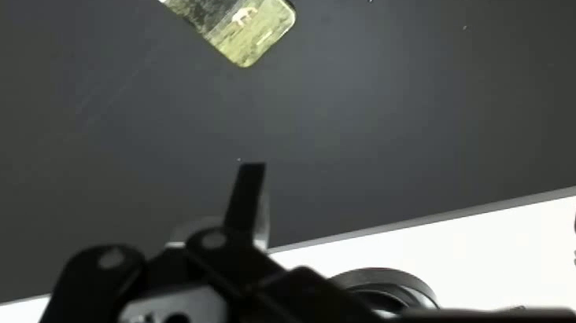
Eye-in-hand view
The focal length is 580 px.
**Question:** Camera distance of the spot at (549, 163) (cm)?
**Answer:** 62.6

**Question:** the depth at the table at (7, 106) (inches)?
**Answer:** 22.0

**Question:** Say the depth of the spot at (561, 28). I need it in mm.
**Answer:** 532

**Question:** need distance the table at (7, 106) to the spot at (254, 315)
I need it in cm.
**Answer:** 53.7

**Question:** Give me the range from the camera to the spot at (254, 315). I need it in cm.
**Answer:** 9.6

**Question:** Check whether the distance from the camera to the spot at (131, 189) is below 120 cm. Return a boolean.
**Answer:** true

